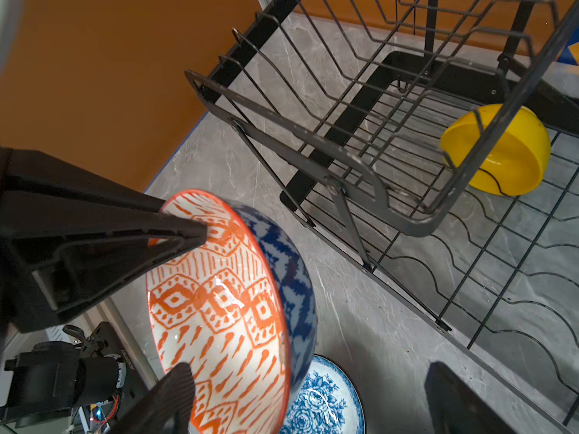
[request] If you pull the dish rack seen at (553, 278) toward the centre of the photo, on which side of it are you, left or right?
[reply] Left
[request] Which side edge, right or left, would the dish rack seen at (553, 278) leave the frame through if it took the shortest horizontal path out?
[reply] Right
